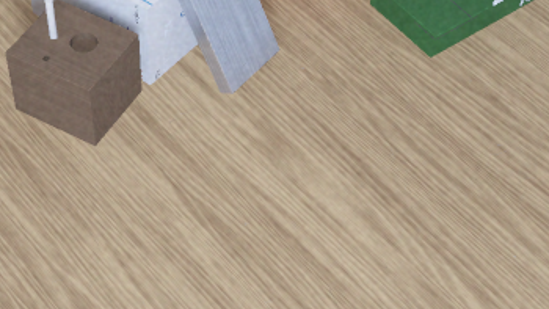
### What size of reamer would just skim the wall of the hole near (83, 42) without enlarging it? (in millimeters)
17 mm

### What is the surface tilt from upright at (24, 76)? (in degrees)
0°

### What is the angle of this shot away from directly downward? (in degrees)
40°

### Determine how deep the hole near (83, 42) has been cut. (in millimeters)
5 mm

